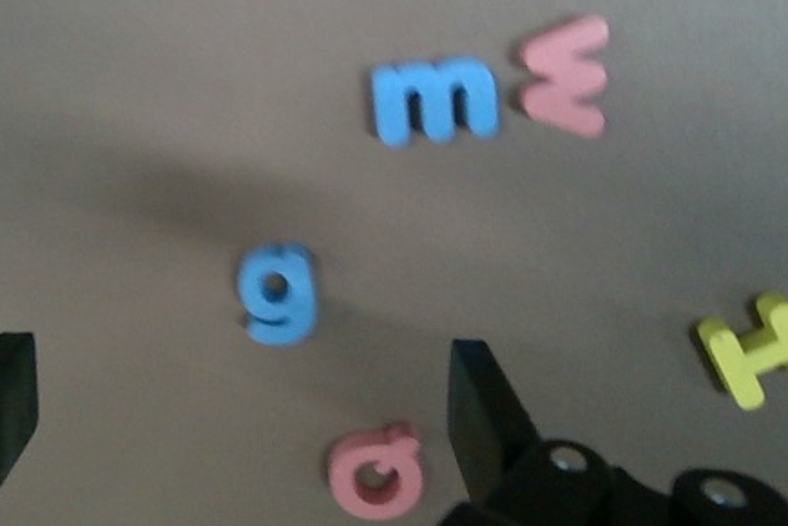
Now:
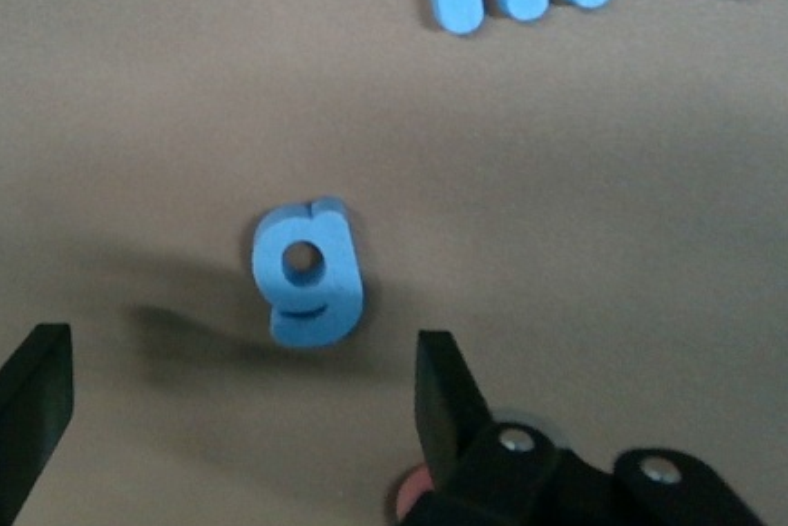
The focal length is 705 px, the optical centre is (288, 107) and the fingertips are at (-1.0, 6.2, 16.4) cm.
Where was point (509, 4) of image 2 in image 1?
[427, 131]
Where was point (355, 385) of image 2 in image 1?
[304, 372]
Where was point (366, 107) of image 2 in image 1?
[326, 187]
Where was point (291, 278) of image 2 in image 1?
[265, 296]
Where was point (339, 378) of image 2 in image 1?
[293, 366]
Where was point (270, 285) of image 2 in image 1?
[250, 299]
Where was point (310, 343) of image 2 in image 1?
[274, 342]
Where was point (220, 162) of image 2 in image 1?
[220, 210]
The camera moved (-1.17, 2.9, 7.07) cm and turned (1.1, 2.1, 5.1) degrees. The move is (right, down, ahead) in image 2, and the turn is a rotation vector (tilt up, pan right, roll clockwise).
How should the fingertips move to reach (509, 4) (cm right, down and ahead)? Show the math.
In image 1: (427, 131)
Lens distortion: small
Without the rotation = (427, 131) rotated by (-1.1, -2.1, -5.1) degrees = (403, 133)
Disparity in y = 133 − 4 = 129 px
Pixels from centre = 133 − 107 = 26 px
Depth = (focal length × move down − pixels from centre × move ahead) / disparity = (705 × 2.9 − 26 × 7.07) / 129 = (2044.5 − 183.82) / 129 = 1860.68 / 129 = 14.4 cm
Right of the camera = (x − centre x) × depth / focal length = (509 − 288) × 14.4 / 705 = 4.5 cm
Down from the camera = (y − centre y) × depth / focal length = (4 − 107) × 14.4 / 705 = -2.1 cm
From the fingertips = (right, down, depth) − fingertips = (4.5, -2.1, 14.4) − (-1.0, 6.2, 16.4) = (5.5, -8.3, -2.0) cm
Would the fingertips close on that exact spot? no
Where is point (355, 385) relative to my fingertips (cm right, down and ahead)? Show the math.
In image 1: (304, 372)
Lens distortion: small
Without the rotation = (304, 372) rotated by (-1.1, -2.1, -5.1) degrees = (302, 386)
Disparity in x = 302 − 355 = -53 px
Pixels from centre = 302 − 288 = 14 px
Depth = (focal length × move right − pixels from centre × move ahead) / disparity = (705 × (-1.17) − 14 × 7.07) / (-53) = (-824.85 − 98.98) / (-53) = -923.83 / (-53) = 17.4 cm
Right of the camera = (x − centre x) × depth / focal length = (355 − 288) × 17.4 / 705 = 1.7 cm
Down from the camera = (y − centre y) × depth / focal length = (385 − 107) × 17.4 / 705 = 6.9 cm
From the fingertips = (right, down, depth) − fingertips = (1.7, 6.9, 17.4) − (-1.0, 6.2, 16.4) = (2.7, 0.7, 1.0) cm
Would the fingertips close on that exact spot? maybe
